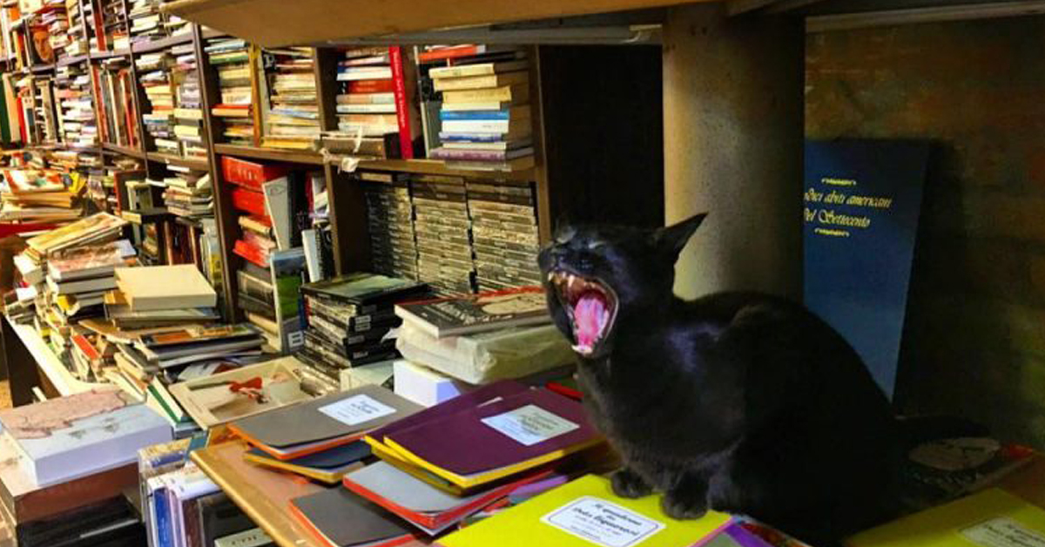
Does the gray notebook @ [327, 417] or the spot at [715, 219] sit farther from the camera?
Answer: the gray notebook @ [327, 417]
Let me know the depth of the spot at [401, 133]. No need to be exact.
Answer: ~2.1 m
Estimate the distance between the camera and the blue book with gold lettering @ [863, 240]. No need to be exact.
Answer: ~1.6 m
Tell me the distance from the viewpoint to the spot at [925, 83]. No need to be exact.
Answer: ~1.6 m
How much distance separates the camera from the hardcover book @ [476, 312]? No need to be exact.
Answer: ~1.7 m
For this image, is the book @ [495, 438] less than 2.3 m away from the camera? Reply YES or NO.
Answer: YES
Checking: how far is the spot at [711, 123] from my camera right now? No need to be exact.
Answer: ~1.4 m
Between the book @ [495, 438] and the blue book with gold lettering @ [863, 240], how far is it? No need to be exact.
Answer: ~0.5 m
